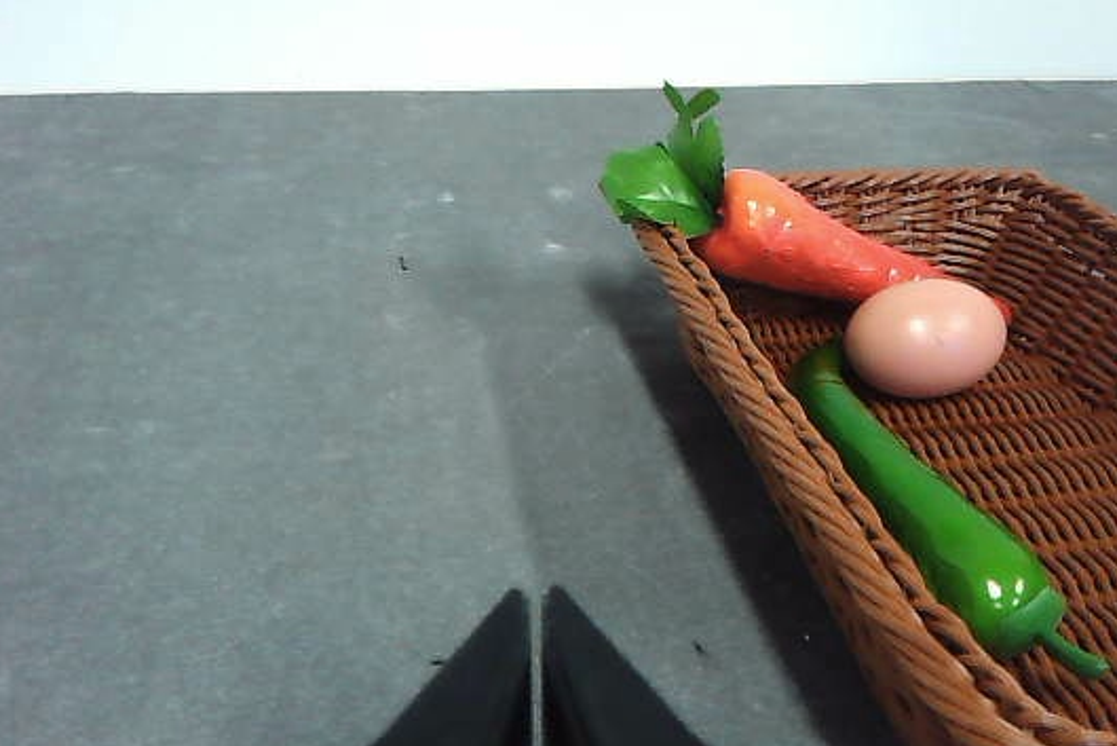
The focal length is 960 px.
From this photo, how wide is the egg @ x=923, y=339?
5.7 cm
